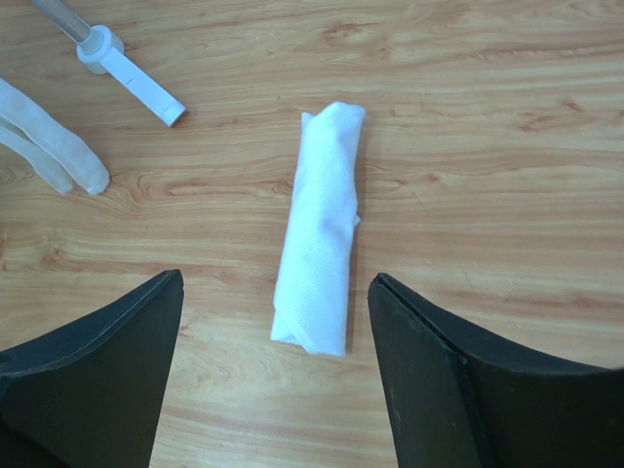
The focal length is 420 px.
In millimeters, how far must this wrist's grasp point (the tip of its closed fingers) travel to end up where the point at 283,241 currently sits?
277

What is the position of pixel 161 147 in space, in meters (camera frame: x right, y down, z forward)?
(-0.181, -0.103, 0.488)

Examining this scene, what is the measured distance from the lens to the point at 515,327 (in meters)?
0.36

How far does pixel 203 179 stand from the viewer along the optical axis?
0.46 meters

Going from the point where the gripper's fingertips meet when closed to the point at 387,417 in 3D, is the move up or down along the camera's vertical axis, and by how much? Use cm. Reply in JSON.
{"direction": "down", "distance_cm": 14.0}

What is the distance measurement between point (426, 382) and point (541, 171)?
1.199ft

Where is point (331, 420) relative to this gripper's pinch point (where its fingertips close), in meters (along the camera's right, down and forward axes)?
(0.031, 0.147, 0.221)

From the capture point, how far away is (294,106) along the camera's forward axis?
0.47 m

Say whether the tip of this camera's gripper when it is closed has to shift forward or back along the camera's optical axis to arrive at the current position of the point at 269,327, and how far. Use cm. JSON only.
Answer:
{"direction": "forward", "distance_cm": 25.4}

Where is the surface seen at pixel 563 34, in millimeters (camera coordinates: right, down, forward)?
(246, -197, 431)

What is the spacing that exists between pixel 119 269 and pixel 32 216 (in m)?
0.16

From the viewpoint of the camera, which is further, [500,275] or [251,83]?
[251,83]

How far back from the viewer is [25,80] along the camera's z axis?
0.57m

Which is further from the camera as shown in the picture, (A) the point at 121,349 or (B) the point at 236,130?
(B) the point at 236,130

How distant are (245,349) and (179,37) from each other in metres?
0.41

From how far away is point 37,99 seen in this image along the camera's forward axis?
0.55m

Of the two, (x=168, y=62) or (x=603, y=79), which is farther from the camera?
(x=168, y=62)

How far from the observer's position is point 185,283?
1.418ft

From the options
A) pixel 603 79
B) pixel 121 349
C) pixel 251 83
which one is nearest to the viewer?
pixel 121 349

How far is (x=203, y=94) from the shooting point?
49.8cm

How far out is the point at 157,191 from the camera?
472 mm

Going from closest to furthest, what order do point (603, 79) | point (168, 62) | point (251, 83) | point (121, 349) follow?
point (121, 349), point (603, 79), point (251, 83), point (168, 62)

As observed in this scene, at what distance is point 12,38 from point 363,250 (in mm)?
633

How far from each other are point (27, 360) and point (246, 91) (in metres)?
0.46

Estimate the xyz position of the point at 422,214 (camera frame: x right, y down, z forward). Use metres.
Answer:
(0.103, -0.018, 0.406)

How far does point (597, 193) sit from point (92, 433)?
0.43 metres

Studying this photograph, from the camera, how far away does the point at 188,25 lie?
0.54 m
